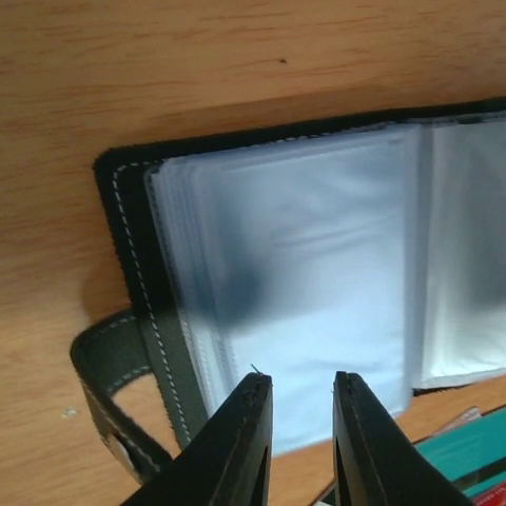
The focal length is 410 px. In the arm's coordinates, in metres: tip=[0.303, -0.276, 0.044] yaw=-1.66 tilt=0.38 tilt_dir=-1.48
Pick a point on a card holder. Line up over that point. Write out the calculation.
Card holder: pixel (127, 171)
Where the gripper would land: (275, 345)
Offset right in the image ~ -0.031 m
Offset up in the image ~ 0.048 m
Image right, in the arm's axes = (cos(yaw), sin(yaw)) = (cos(-1.66), sin(-1.66)) = (-0.089, -0.996)
Image up, in the arm's axes = (-sin(yaw), cos(yaw)) = (0.996, -0.089)
Move = offset right * image right + offset up * image up = -0.031 * (-0.089, -0.996) + 0.048 * (0.996, -0.089) = (0.051, 0.027) m
Target = tip + move = (0.303, -0.276) + (0.051, 0.027) = (0.354, -0.249) m
Length of the move = sqrt(0.051**2 + 0.027**2) = 0.058 m
Already lined up (within 0.02 m)? 0.058 >= 0.02, so no
